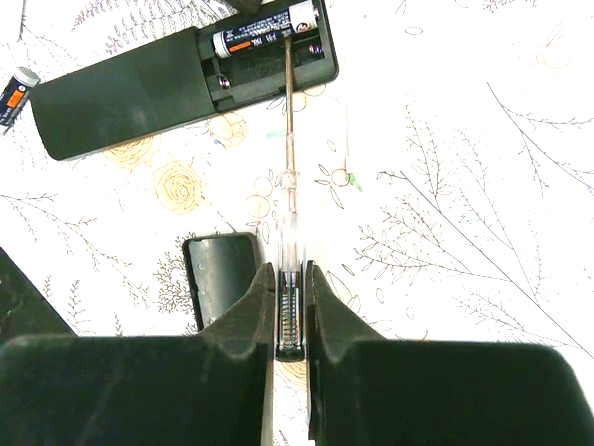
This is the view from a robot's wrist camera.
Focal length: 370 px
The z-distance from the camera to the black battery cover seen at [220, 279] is 18cm.
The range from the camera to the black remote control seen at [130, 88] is 17cm.
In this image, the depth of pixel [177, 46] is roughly 16cm.
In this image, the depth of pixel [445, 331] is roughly 16cm.
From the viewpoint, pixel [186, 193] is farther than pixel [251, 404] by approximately 12cm.
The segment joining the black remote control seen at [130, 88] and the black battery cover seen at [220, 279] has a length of 10cm.
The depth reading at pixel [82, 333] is 21cm.
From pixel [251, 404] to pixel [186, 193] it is 14cm.
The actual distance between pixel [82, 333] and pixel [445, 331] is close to 20cm.
